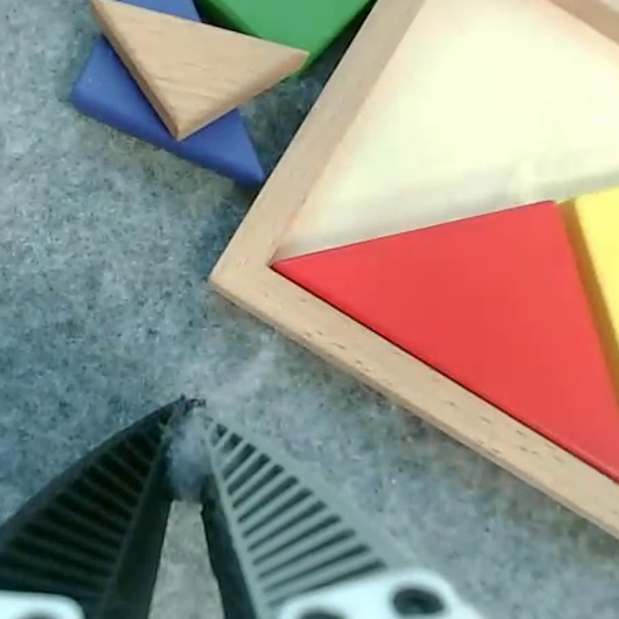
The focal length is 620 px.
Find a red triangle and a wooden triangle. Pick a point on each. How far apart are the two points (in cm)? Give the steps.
Red triangle: at (484, 308), depth: about 13.9 cm
Wooden triangle: at (185, 63), depth: about 13.3 cm
Offset in the image plane: about 8.5 cm
Depth offset = 13.9 - 13.3 = 0.6 cm
Distance = sqrt(offset in the image plane^2 + depth offset^2) = sqrt(8.5^2 + 0.6^2) = 8.5 cm
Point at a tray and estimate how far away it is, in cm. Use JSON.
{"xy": [334, 323], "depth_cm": 13.6}
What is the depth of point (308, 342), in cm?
13.6
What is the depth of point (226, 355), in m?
0.141
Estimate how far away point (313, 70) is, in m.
0.153
